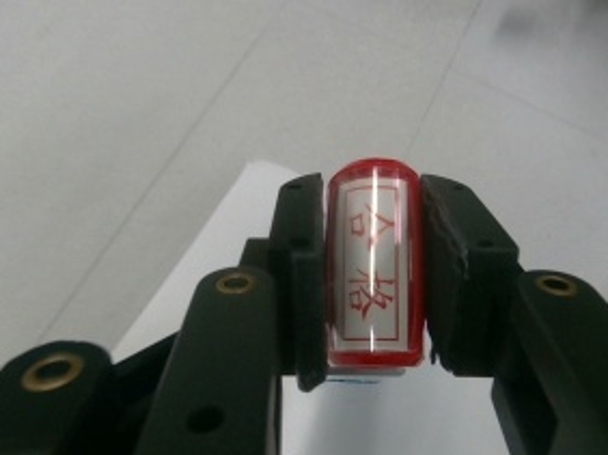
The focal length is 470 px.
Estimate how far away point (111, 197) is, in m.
0.192
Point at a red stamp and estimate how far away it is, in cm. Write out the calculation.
Location: (374, 264)
Opposite edges: (375, 158), (375, 367)
Size in pixels = 367 − 158 = 209 px
Actual size ≈ 4.7 cm
Depth = focal length × actual size ÷ size in pixels = 470 × 4.7 ÷ 209 = 10.6 cm
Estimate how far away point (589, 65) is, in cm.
25.7
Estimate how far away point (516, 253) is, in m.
0.083
